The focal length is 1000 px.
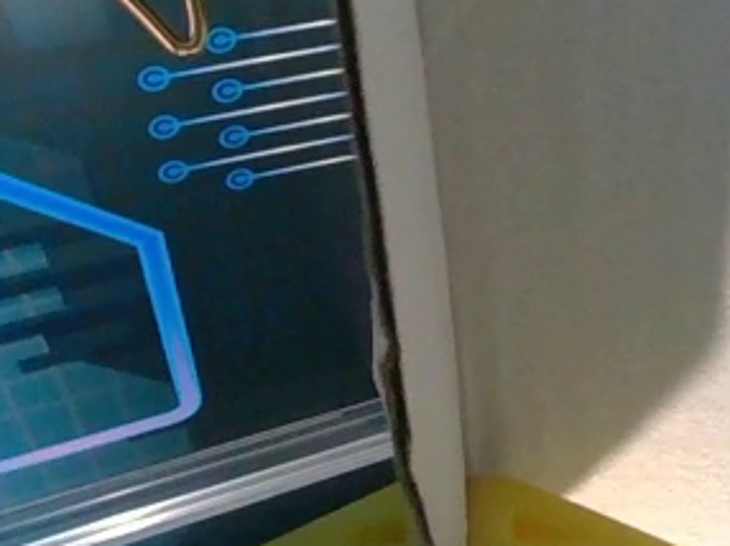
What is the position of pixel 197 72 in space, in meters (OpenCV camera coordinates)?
(-0.093, -0.112, 0.560)

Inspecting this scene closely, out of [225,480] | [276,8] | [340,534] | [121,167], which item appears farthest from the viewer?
[225,480]

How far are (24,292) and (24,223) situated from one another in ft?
0.203

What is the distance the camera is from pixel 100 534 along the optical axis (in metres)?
0.834

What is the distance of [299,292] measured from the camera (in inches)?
29.08

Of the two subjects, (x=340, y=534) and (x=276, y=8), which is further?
(x=276, y=8)

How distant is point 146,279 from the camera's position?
68.0 cm

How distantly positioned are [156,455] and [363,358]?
18.5 centimetres

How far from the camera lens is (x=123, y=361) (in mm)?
740

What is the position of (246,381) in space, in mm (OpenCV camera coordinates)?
(-91, 83, 803)

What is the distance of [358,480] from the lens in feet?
2.870

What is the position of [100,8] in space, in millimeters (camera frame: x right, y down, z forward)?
(-134, -135, 511)

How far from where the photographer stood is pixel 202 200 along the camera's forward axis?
2.094ft

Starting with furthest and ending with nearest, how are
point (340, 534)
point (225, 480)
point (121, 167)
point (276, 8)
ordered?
point (225, 480)
point (121, 167)
point (276, 8)
point (340, 534)

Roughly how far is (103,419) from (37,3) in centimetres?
37.8

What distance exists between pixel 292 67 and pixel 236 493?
41.1cm

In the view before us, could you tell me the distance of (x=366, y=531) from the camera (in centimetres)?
8.2

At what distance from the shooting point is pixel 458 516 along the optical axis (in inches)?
3.23

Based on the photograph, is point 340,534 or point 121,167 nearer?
point 340,534

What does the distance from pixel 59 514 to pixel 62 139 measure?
38.2 centimetres

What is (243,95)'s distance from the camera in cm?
58.2

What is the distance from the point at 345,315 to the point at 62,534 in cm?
28.5
